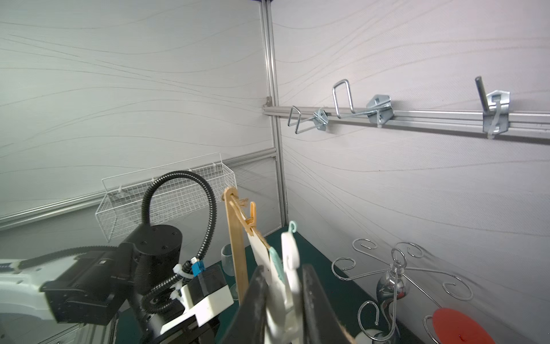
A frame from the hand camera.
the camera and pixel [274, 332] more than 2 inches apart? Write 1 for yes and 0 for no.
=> 1
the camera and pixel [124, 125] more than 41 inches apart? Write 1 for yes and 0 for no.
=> 0
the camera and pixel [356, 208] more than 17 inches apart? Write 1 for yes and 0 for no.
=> 1
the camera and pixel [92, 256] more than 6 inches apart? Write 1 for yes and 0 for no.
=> 1
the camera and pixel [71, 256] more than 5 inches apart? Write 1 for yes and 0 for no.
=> 1
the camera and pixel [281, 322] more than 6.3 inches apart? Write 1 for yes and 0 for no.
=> 0
